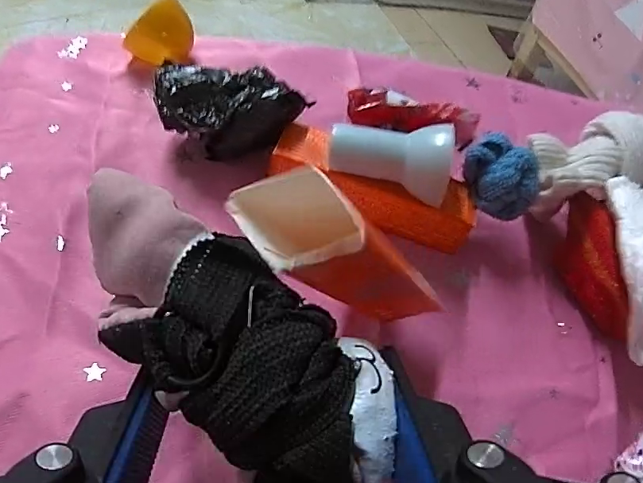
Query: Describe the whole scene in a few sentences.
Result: A gripper at the bottom of the view holds a bundle of black knitted fabric and other soft material over a pink cloth dotted with silver stars. Around it lie orange boxes, a pale cylindrical object, crumpled black plastic, a red wrapper and a knotted blue and white textile item. A tiled floor is visible at the top.
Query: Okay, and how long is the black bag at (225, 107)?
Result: 62 millimetres.
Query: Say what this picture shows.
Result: It shows a gripper holding a bundle of fabric above a pink, star-patterned cloth scattered with small boxes, wrappers and other odds and ends.
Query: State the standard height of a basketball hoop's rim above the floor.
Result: 10 feet (about 3.05 metres)
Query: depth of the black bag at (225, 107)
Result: 204 millimetres.
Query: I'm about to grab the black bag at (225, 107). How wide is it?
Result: 41 millimetres.
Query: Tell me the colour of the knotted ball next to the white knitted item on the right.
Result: The knotted ball is blue.
